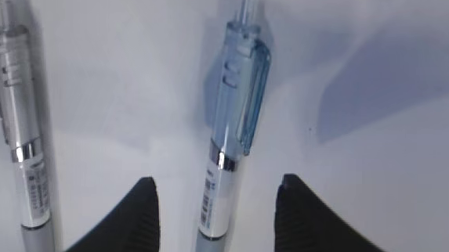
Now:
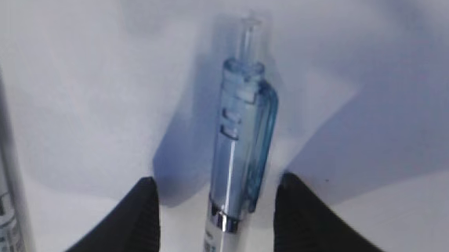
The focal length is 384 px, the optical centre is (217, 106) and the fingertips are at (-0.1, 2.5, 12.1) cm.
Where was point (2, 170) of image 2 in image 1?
[36, 116]
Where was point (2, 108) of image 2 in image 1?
[40, 62]
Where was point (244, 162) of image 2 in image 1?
[241, 108]
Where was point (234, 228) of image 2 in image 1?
[231, 167]
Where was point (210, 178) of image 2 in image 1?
[212, 122]
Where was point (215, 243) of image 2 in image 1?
[215, 179]
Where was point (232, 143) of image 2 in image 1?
[232, 91]
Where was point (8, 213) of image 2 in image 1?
[38, 155]
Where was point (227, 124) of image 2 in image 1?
[228, 74]
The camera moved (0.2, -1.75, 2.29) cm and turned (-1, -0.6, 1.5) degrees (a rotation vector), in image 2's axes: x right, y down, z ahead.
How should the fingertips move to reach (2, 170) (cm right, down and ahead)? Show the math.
Match in image 1: (36, 116)
Lens distortion: small
Corrected for the turn = (36, 116) rotated by (1, 0.6, -1.5) degrees = (41, 114)
Parallax in y = 114 − 170 = -56 px
Pixels from centre = 114 − 106 = 8 px
Depth = (focal length × move down − pixels from centre × move ahead) / parallax = (384 × (-1.75) − 8 × 2.29) / (-56) = (-672 − 18.32) / (-56) = -690.32 / (-56) = 12.3 cm
Right of the camera = (x − centre x) × depth / focal length = (2 − 217) × 12.3 / 384 = -6.9 cm
Down from the camera = (y − centre y) × depth / focal length = (170 − 106) × 12.3 / 384 = 2.1 cm
Offset = (right, down, depth) − fingertips = (-6.9, 2.1, 12.3) − (-0.1, 2.5, 12.1) = (-6.8, -0.4, 0.2) cm
Would the fingertips close on that exact spot? no
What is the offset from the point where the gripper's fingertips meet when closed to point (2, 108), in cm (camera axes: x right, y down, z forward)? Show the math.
Match in image 1: (40, 62)
Lens distortion: small
Corrected for the turn = (40, 62) rotated by (1, 0.6, -1.5) degrees = (43, 60)
Parallax in y = 60 − 108 = -48 px
Pixels from centre = 60 − 106 = -46 px
Depth = (focal length × move down − pixels from centre × move ahead) / parallax = (384 × (-1.75) − (-46) × 2.29) / (-48) = (-672 − (-105.34)) / (-48) = -566.66 / (-48) = 11.8 cm
Right of the camera = (x − centre x) × depth / focal length = (2 − 217) × 11.8 / 384 = -6.6 cm
Down from the camera = (y − centre y) × depth / focal length = (108 − 106) × 11.8 / 384 = 0.1 cm
Offset = (right, down, depth) − fingertips = (-6.6, 0.1, 11.8) − (-0.1, 2.5, 12.1) = (-6.5, -2.4, -0.3) cm
Would the fingertips close on that exact spot? no
